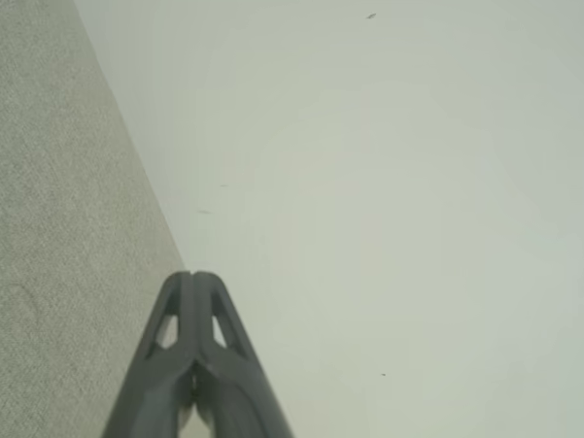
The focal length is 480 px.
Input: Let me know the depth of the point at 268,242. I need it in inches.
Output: 26.8
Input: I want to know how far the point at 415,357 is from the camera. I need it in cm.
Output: 80.8
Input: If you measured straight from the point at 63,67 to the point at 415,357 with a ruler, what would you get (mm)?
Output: 701
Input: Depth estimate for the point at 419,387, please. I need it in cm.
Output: 84.1
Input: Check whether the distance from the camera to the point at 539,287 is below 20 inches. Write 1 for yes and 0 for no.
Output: 0
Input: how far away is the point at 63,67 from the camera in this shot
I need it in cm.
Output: 29.5
